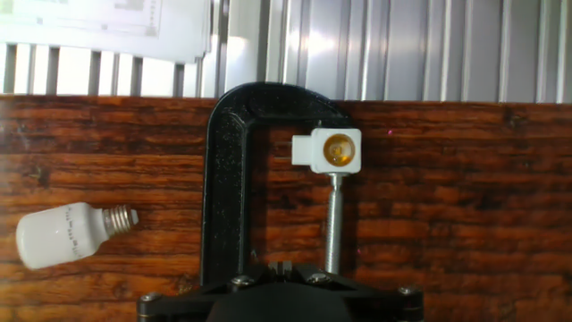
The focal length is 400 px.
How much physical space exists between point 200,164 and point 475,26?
0.306 m

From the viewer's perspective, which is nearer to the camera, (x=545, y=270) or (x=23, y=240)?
(x=23, y=240)

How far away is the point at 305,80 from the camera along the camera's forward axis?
1.308 ft

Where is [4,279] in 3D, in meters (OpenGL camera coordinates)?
(-0.270, -0.116, -0.382)

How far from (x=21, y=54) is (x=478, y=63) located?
0.445m

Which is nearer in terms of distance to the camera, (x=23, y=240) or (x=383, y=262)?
(x=23, y=240)

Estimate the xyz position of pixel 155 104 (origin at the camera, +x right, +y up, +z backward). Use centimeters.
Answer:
(-12.8, 5.1, -39.0)

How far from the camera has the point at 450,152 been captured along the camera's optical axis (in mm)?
402

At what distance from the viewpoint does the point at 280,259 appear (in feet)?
1.298

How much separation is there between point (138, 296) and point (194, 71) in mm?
223

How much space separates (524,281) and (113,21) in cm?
47.7

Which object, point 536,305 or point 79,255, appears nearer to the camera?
point 79,255

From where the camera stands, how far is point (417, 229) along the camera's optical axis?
1.314ft

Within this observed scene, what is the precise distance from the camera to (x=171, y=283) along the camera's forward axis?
0.389 m

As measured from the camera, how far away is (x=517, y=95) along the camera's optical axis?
1.340ft

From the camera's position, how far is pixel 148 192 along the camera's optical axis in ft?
1.276

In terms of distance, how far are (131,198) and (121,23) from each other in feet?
0.549

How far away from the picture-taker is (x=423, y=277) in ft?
1.316

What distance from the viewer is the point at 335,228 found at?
1.249 feet

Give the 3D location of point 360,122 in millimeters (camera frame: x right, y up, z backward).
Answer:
(71, 34, -399)

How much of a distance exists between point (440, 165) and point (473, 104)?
0.229 feet
